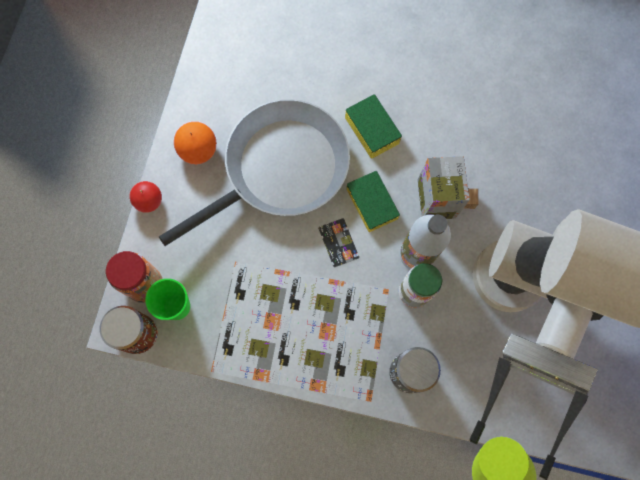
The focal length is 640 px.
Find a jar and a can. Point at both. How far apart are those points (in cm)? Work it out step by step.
Jar: at (131, 275), depth ~ 108.0 cm
Can: at (415, 370), depth ~ 106.7 cm
Gap across the image ~ 50.2 cm
Depth gap = 108.0 - 106.7 = 1.3 cm
Distance = sqrt(gap across the image**2 + depth gap**2) = sqrt(50.2**2 + 1.3**2) = 50.2 cm
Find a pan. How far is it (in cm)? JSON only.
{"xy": [279, 162], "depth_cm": 127.0}
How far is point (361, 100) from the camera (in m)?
1.311
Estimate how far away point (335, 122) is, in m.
1.250
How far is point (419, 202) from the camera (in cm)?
125.7
